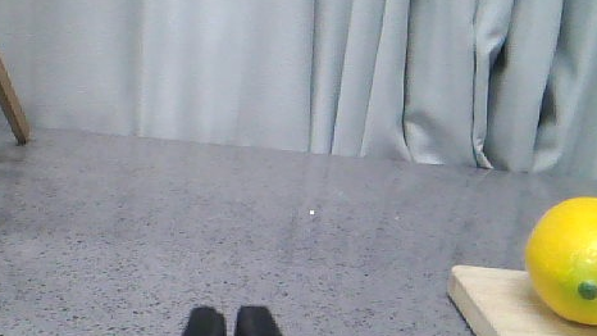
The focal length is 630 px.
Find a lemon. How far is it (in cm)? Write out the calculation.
Position in the image: (582, 254)
Endpoints: (582, 196), (582, 322)
Apparent span = 322 - 196 = 126 px
Real span ≈ 6.8 cm
Distance = focal length × real span / apparent span = 630 × 6.8 / 126 = 34.0 cm
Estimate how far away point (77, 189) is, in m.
0.527
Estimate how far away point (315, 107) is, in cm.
72.0
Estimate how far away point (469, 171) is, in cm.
70.1
